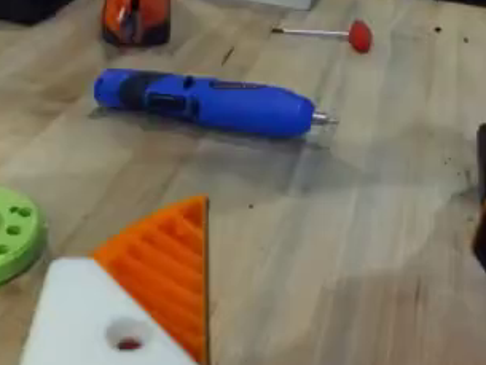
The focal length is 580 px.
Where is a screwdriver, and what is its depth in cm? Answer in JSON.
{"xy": [243, 107], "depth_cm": 51.3}
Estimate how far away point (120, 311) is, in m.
0.14
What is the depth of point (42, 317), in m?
0.13
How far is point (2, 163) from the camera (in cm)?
48.2
